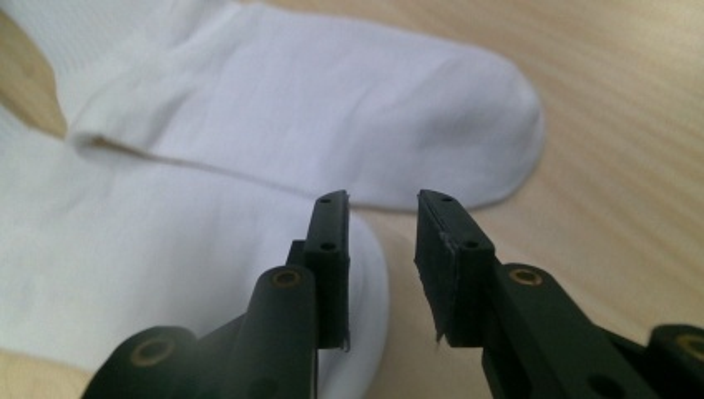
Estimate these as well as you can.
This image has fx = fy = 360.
### For my depth test, please say which of the surface at [274, 25] and the surface at [53, 321] is the farther object.
surface at [274, 25]

### What's the distance between the surface at [650, 67] and the rounded toes at pixel [465, 117]? Answer in meters. Leave out the unit.
0.081

### How far off is the surface at [155, 240] from whoever took this picture? Answer in meters. Leave out the unit.
0.142

### From the camera's point of view, how much farther is the surface at [650, 67] than the surface at [462, 240]? Answer in meters. Leave out the unit.
0.073

### What is the depth value of the rounded toes at pixel [465, 117]? Answer in meters. Leave out the unit.
0.146

### What's the camera's distance to the surface at [171, 253]? Answer in meters. Leave out the unit.
0.140

### How far is the surface at [274, 25] away from the surface at [155, 240]? Answer in meters. Leave out the unit.
0.106

